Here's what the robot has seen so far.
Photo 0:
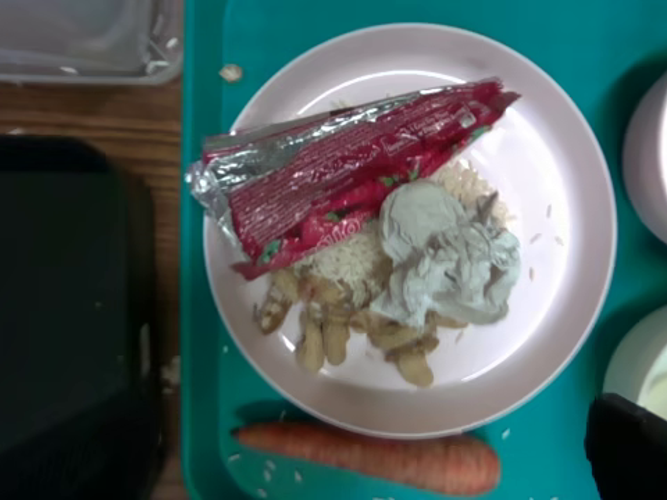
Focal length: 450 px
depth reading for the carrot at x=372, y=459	21.3 cm
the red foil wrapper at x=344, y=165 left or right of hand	Left
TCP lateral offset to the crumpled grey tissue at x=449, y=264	2.8 cm to the right
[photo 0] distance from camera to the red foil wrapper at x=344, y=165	17.7 cm
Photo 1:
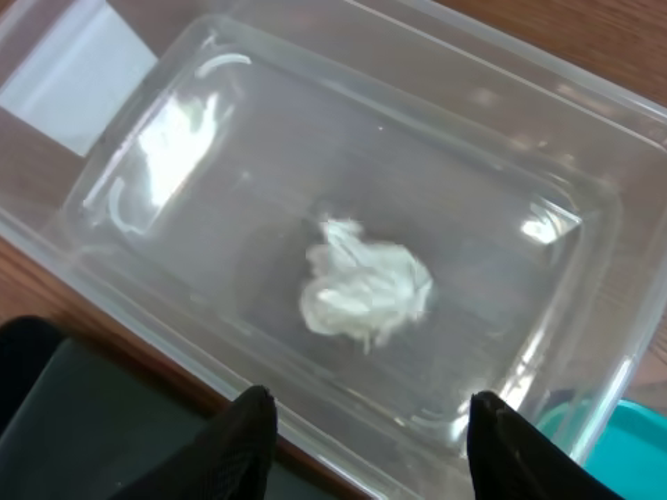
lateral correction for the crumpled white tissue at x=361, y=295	0.6 cm to the left
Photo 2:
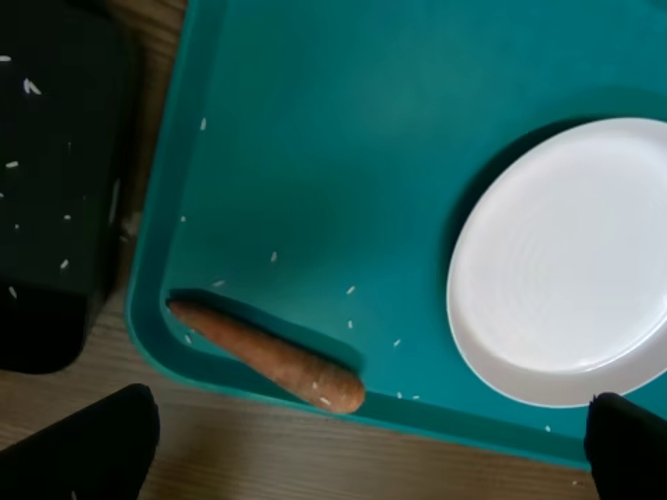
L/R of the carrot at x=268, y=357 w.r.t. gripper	Left
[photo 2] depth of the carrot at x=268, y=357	26.5 cm
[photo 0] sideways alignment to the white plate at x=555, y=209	9.0 cm to the right
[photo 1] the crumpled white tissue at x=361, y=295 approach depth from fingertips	14.6 cm
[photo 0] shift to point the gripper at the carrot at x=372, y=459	0.0 cm to the right, then 11.0 cm down
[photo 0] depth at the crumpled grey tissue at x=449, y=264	16.3 cm
